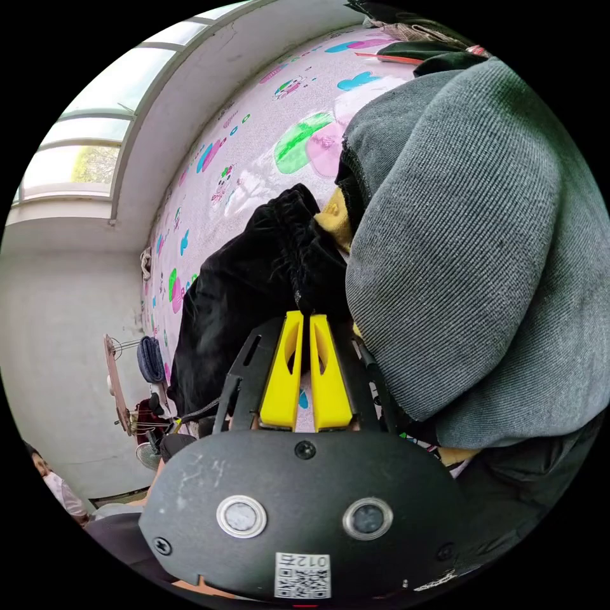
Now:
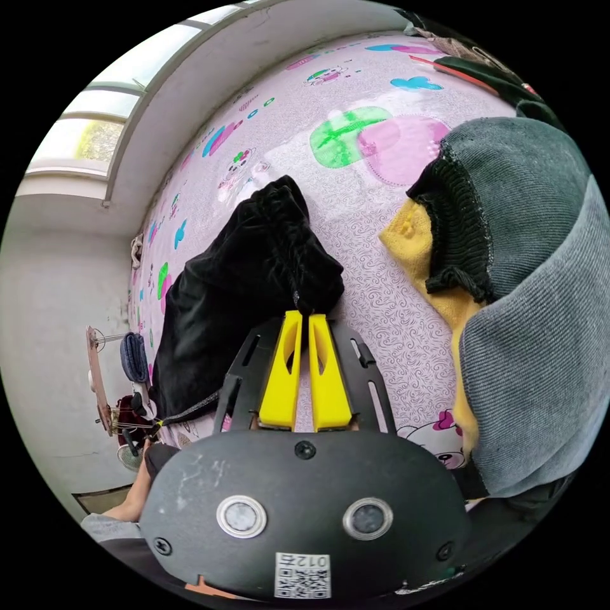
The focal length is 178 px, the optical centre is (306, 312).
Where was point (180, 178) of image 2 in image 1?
[179, 193]
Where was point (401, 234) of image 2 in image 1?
[331, 213]
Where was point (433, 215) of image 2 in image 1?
[345, 192]
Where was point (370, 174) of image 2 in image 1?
[314, 174]
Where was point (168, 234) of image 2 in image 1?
[174, 244]
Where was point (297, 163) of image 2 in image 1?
[265, 174]
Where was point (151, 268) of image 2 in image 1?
[161, 276]
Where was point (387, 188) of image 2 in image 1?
[325, 181]
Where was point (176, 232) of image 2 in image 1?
[181, 242]
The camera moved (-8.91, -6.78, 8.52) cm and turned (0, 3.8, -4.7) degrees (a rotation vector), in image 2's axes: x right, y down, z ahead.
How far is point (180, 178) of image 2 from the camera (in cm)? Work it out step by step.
Match in image 1: (179, 193)
Lens distortion: too large to triangulate
Depth ≈ 82.6 cm
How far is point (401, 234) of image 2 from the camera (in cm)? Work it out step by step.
Match in image 1: (331, 213)
Lens distortion: too large to triangulate
Depth ≈ 21.0 cm
